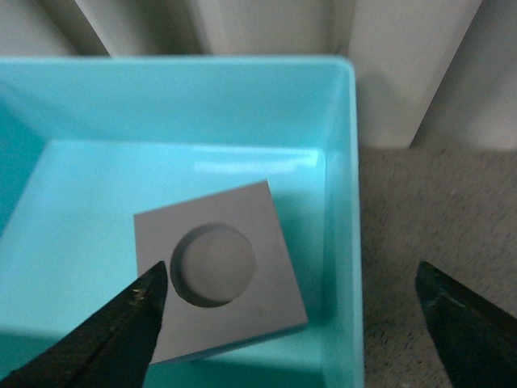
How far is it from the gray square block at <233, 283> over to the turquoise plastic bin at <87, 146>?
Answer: 25.0 cm
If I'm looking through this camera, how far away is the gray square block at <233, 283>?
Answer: 18.9 cm
